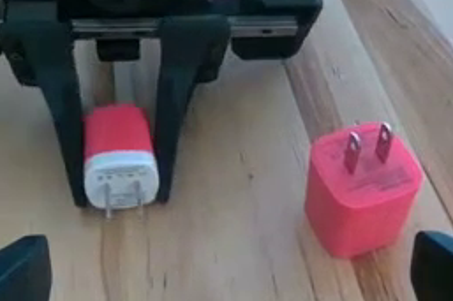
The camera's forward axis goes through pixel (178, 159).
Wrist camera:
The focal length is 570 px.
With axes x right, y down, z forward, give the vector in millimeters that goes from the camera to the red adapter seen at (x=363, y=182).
62, 9, 202

